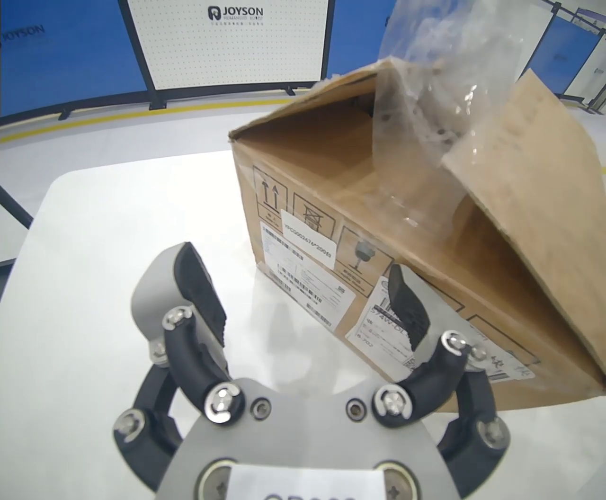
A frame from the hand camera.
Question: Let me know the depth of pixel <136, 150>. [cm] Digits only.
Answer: 148.5

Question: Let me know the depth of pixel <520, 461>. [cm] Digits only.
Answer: 17.8

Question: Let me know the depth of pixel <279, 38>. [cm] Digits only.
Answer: 179.7

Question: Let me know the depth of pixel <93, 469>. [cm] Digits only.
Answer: 15.8

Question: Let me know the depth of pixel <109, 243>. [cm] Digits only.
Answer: 28.4

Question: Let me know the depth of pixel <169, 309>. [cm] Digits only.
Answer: 7.5

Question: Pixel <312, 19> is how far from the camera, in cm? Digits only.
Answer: 175.7

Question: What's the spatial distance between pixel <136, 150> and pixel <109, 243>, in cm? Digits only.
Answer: 165.4

